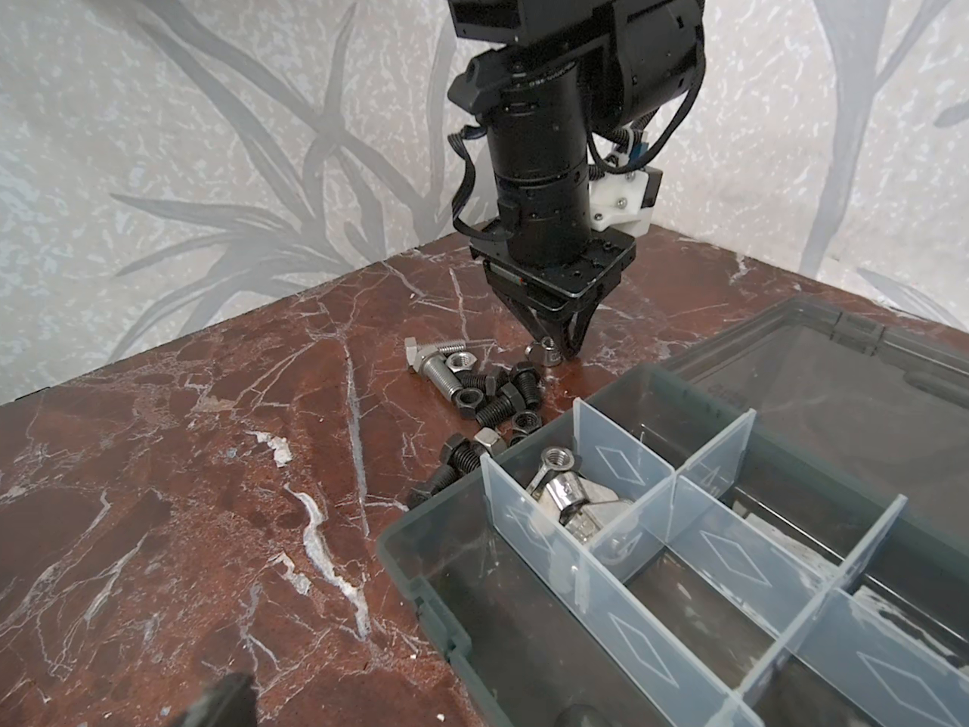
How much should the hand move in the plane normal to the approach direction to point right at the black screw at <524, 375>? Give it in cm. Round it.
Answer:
You'd move 2 centimeters right and 6 centimeters down.
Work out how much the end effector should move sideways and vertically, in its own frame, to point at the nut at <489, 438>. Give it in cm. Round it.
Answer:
The gripper should go 1 centimeter left and 8 centimeters down.
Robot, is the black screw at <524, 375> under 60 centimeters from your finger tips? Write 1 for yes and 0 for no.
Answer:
1
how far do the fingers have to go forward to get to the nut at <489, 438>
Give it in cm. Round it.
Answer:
22 centimeters in the pointing direction.
